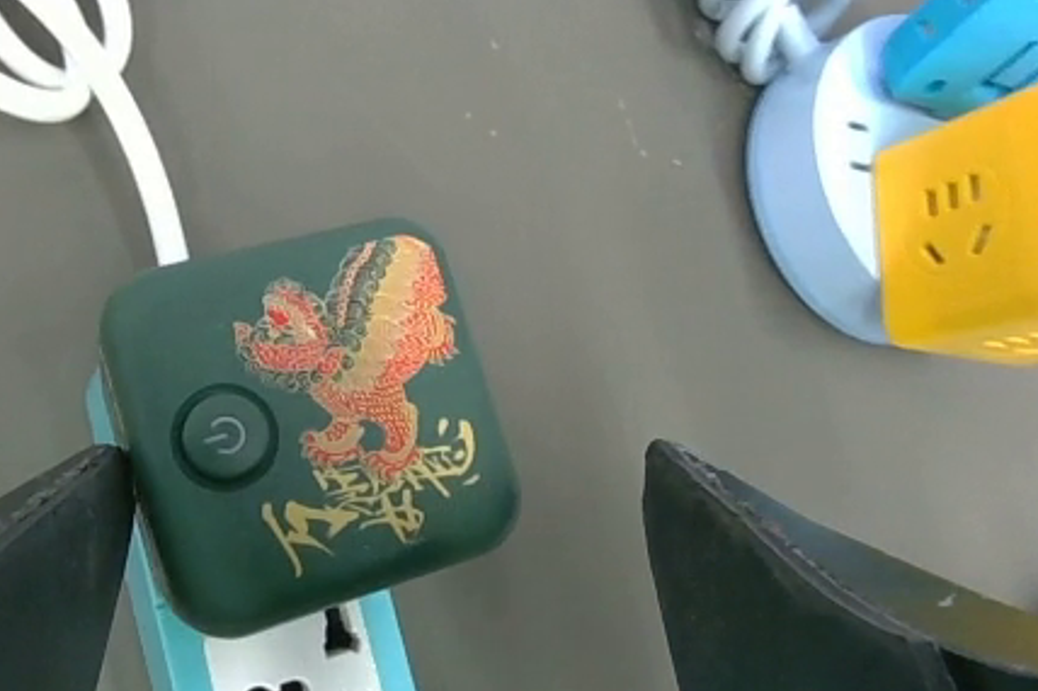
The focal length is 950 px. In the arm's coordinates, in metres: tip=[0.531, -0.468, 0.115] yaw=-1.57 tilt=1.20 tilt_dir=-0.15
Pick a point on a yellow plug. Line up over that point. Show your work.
Yellow plug: pixel (1010, 209)
Where the gripper would land: (384, 467)
Gap right in the image ≈ 0.171 m
Gap up in the image ≈ 0.077 m
Image right, in the arm's axes = (cos(yaw), sin(yaw)) = (cos(-1.57), sin(-1.57)) = (0.001, -1.000)
Image up, in the arm's axes = (-sin(yaw), cos(yaw)) = (1.000, 0.001)
Move = gap right * image right + gap up * image up = 0.171 * (0.001, -1.000) + 0.077 * (1.000, 0.001) = (0.077, -0.171) m
Target = tip + move = (0.531, -0.468) + (0.077, -0.171) = (0.608, -0.639) m
Distance to move = sqrt(0.077^2 + (-0.171)^2) = 0.188 m
Already lined up (within 0.02 m)? 0.188 >= 0.02, so no
